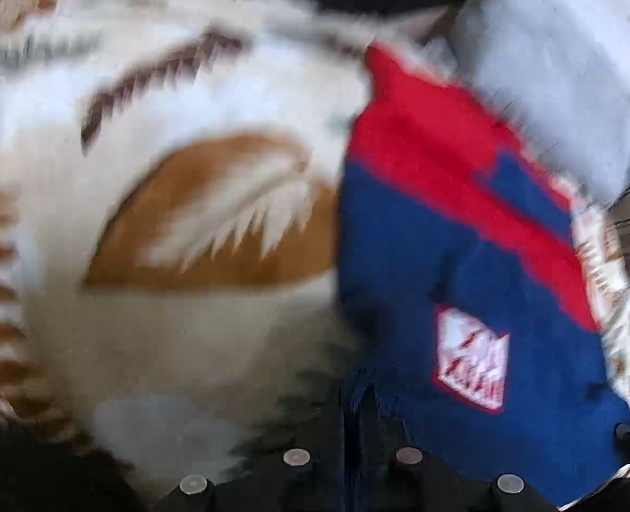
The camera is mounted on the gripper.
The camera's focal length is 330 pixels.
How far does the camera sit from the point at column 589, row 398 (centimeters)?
22.9
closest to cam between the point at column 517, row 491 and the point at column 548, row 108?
point at column 517, row 491
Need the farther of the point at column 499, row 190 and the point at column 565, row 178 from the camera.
point at column 565, row 178
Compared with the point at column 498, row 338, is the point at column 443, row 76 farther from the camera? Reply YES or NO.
YES
